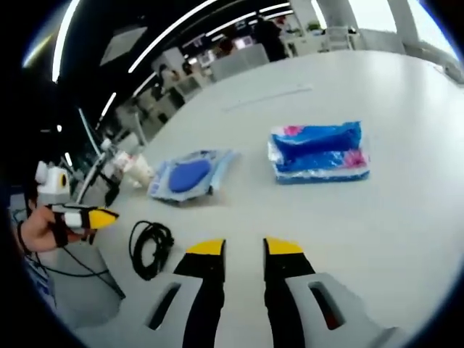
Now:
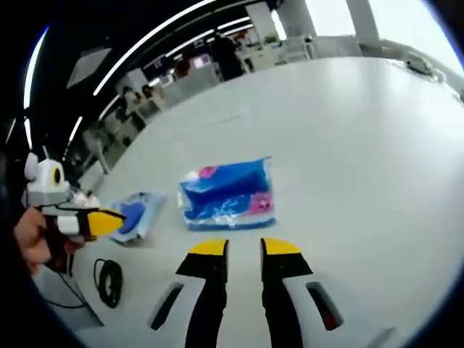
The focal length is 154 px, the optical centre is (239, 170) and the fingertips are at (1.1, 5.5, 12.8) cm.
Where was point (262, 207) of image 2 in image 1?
[355, 162]
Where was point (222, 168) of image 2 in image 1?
[310, 127]
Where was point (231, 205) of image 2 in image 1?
[325, 159]
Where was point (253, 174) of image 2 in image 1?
[350, 131]
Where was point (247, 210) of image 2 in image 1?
[341, 164]
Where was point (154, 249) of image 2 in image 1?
[223, 207]
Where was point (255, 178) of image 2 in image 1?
[351, 135]
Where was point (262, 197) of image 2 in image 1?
[356, 154]
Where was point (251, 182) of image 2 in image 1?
[346, 138]
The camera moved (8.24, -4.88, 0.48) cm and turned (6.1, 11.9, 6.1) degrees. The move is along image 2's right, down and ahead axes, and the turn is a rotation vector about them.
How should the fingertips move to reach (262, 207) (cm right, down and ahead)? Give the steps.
Match in image 1: (355, 162)
Lens distortion: too large to triangulate
Estimated depth ≈ 17.6 cm
Right of the camera ≈ 2.7 cm
Down from the camera ≈ 4.4 cm
From the fingertips = (right, down, depth) - fingertips = (2.7, 4.4, 17.6) - (1.1, 5.5, 12.8) = (1.6, -1.1, 4.8) cm
Between the fingers? no
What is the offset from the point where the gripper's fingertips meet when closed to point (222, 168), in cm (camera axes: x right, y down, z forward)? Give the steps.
Match in image 1: (310, 127)
Lens distortion: too large to triangulate
Estimated depth ≈ 25.2 cm
Right of the camera ≈ -2.6 cm
Down from the camera ≈ -0.3 cm
From the fingertips = (right, down, depth) - fingertips = (-2.6, -0.3, 25.2) - (1.1, 5.5, 12.8) = (-3.7, -5.8, 12.4) cm
Between the fingers? no
